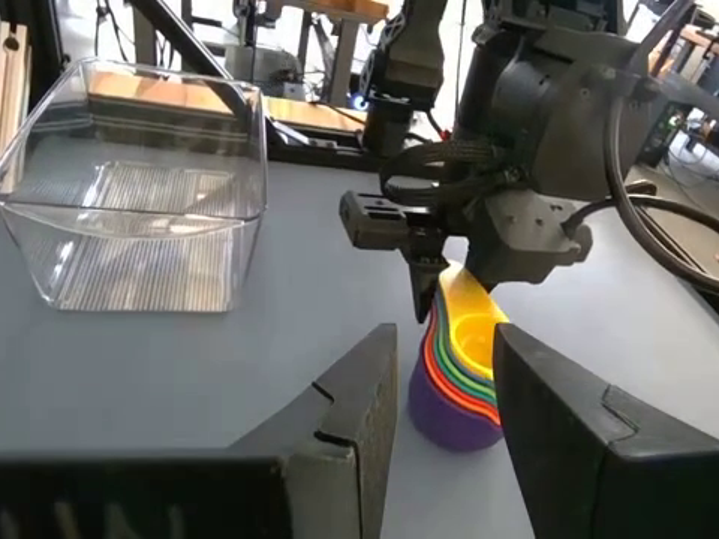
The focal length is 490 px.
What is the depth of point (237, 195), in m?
0.497
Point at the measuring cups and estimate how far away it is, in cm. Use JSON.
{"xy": [459, 381], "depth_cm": 28.6}
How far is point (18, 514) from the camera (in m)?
0.036
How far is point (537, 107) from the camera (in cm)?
21.8
